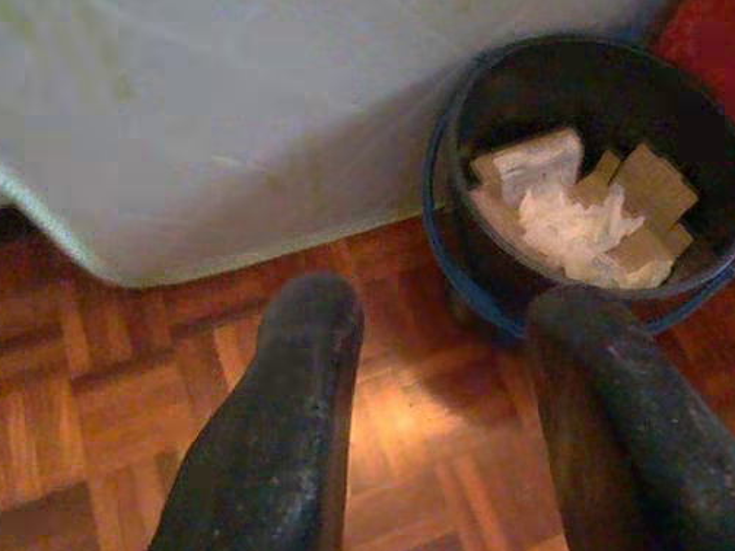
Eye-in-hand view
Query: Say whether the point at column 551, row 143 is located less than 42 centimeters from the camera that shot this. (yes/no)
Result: no
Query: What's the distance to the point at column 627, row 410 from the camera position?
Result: approx. 6.5 centimeters
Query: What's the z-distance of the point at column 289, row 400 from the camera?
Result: approx. 6.6 centimeters
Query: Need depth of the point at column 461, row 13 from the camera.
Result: approx. 50.3 centimeters
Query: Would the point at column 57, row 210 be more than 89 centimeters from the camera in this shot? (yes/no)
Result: no
